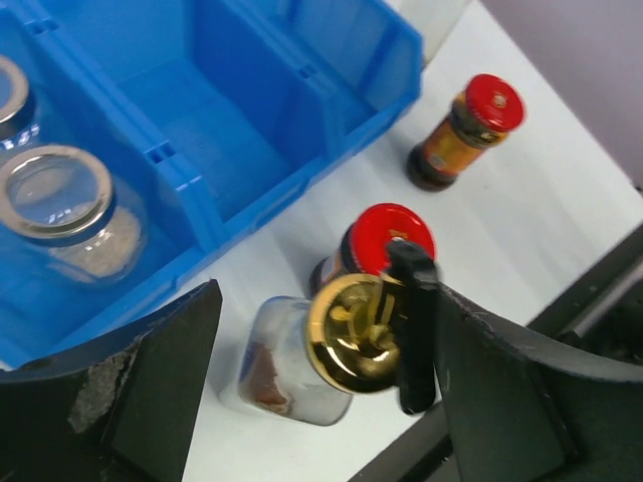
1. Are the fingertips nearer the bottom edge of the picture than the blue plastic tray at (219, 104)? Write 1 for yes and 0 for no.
1
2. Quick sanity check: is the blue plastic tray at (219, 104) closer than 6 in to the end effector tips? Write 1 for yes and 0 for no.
0
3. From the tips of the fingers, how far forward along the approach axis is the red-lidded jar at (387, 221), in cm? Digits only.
11.2
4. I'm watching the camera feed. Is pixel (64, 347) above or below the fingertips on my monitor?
below
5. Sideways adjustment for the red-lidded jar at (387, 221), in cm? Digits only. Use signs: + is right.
+4.7
